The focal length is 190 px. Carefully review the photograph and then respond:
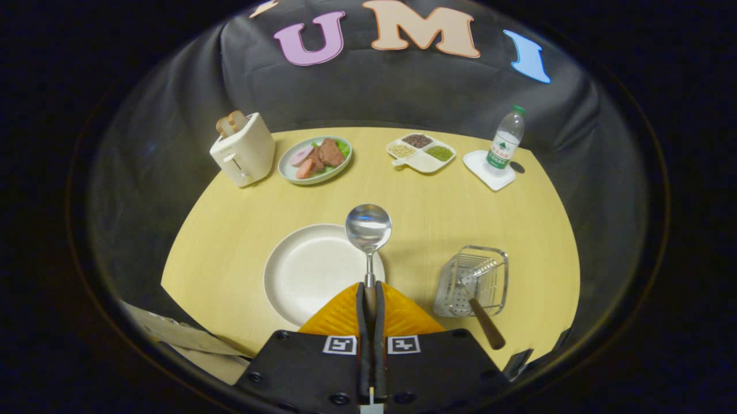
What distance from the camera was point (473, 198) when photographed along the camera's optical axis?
15.06 inches

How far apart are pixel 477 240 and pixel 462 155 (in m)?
0.31

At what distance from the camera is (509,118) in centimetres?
28.4

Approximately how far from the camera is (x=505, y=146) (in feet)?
1.07

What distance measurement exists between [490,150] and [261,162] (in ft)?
2.00

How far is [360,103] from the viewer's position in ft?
1.95

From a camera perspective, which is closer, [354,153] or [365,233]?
[365,233]

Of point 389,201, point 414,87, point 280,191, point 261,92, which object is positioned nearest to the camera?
point 389,201

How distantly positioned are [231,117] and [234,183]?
0.830 ft

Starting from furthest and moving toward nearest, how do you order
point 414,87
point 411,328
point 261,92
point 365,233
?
point 261,92 > point 414,87 > point 365,233 > point 411,328

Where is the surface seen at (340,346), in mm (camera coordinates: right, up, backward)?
(-13, -63, -59)

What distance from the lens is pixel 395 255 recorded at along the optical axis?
1.055ft

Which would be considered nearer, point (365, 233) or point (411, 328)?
point (411, 328)

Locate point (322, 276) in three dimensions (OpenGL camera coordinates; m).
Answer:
(-0.084, -0.122, -0.299)

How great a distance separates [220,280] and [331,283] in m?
0.28

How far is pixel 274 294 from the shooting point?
0.27 meters

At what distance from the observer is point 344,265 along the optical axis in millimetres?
308

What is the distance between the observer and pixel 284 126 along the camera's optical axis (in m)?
0.74

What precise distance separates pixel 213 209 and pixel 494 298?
29.63 inches

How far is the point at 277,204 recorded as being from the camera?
0.42 meters

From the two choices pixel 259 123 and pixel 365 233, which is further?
pixel 259 123

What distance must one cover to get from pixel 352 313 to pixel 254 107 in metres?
1.00

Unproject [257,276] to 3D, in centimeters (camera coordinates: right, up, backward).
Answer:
(-22.8, -14.1, -30.7)
